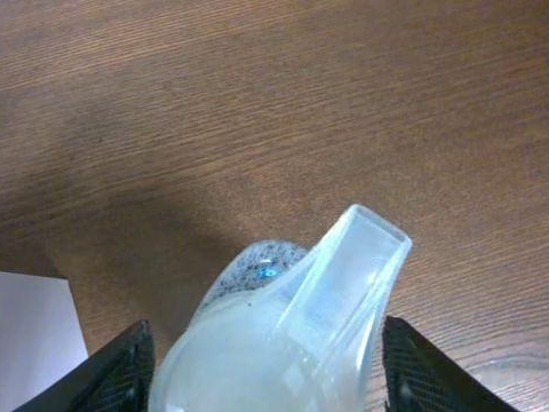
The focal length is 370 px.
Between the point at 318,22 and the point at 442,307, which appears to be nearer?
the point at 442,307

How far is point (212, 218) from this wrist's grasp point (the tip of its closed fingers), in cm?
14.6

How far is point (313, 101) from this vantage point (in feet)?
0.849

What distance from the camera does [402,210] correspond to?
0.243 metres

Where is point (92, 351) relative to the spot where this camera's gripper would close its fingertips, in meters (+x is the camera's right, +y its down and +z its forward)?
(-0.102, 0.050, 0.115)

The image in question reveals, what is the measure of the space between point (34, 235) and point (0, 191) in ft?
0.127

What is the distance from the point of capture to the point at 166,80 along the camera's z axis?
0.256 m

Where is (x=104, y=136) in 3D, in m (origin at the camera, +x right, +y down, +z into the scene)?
(-0.114, -0.046, 0.243)

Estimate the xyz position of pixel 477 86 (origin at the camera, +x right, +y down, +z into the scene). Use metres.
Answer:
(0.145, -0.086, 0.270)

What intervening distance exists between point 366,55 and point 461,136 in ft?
0.288

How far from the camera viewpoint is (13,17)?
0.263m

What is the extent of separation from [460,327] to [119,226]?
0.218 m

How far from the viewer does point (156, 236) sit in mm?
229

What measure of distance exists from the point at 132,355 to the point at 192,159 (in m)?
0.176

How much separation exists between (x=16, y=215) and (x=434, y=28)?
1.050 feet

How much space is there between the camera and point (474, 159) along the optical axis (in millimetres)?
256

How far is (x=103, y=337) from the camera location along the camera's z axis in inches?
8.36

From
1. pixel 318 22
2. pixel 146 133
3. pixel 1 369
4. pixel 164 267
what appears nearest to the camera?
pixel 1 369

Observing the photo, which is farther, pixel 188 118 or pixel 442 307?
pixel 188 118

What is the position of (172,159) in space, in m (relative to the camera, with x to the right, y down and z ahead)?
(-0.068, -0.031, 0.242)

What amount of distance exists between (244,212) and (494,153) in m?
0.175

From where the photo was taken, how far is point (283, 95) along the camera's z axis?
259mm

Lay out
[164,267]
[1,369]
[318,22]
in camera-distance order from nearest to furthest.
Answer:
1. [1,369]
2. [164,267]
3. [318,22]

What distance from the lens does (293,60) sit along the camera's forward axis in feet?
0.874

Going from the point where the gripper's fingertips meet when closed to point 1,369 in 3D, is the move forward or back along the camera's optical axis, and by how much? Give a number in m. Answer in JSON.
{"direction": "forward", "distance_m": 0.039}

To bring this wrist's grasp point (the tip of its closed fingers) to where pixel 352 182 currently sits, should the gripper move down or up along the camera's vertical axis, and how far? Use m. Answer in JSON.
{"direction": "up", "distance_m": 0.050}

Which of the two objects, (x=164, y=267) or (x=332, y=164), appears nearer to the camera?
(x=164, y=267)
